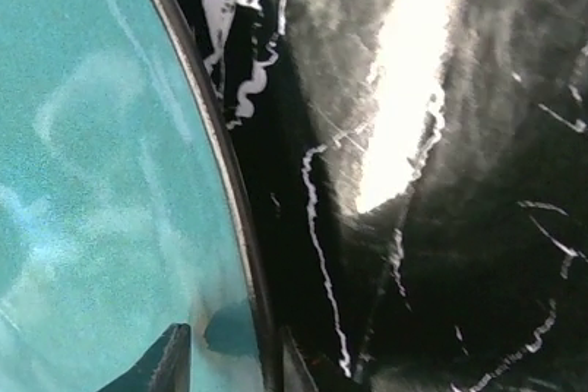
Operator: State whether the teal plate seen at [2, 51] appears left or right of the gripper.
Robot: left
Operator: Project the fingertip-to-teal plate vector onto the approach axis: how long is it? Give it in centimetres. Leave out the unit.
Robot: 6.1
